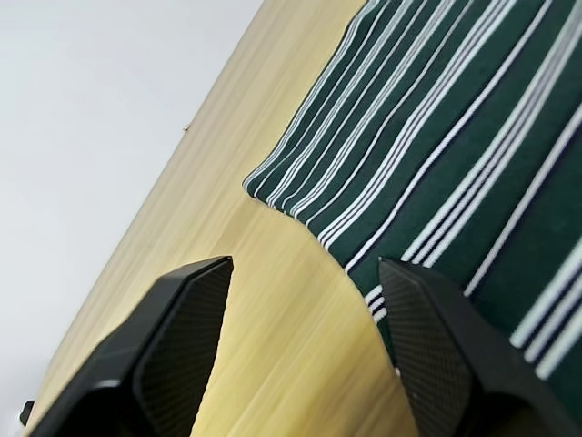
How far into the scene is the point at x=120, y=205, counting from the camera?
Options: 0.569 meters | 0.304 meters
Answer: 0.569 meters
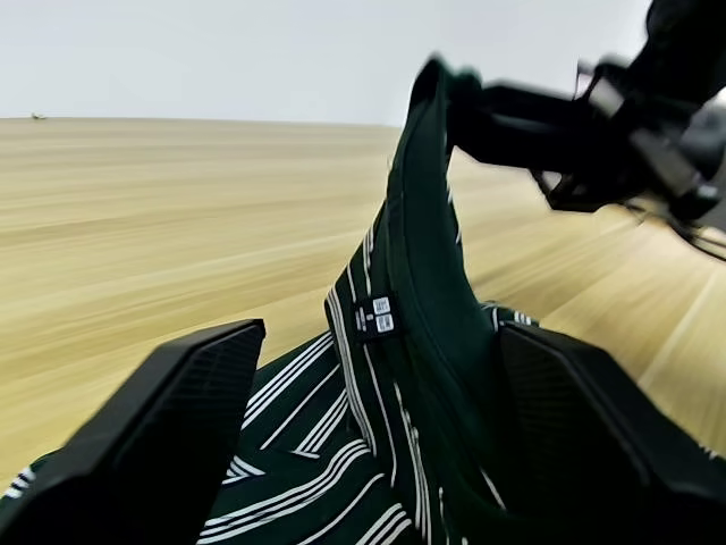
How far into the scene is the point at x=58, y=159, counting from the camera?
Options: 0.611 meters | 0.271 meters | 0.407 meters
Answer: 0.407 meters
